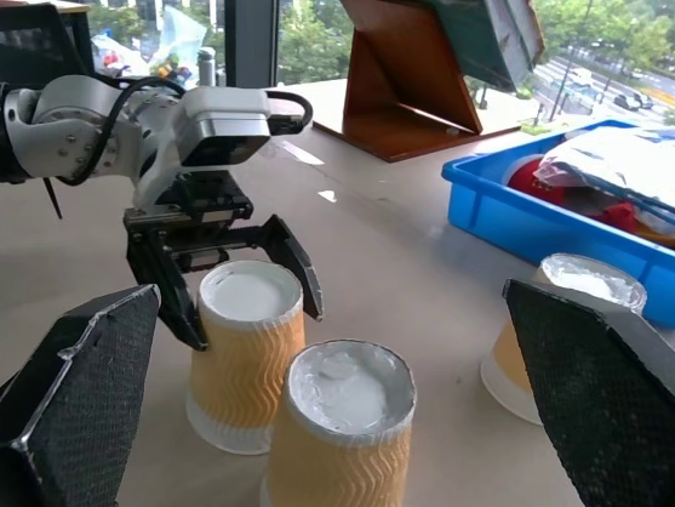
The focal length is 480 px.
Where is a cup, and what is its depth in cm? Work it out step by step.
Position in the image: (335, 482)
Edges: (274, 433), (408, 450)
Size in the image = sqrt((408 - 274)^2 + (450 - 433)^2) = 135 px
Actual size ≈ 5.7 cm
Distance = focal length * actual size / size in the image = 480 * 5.7 / 135 = 20.3 cm
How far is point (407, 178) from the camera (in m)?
0.578
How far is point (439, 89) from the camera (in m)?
0.674
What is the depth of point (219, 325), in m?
0.233
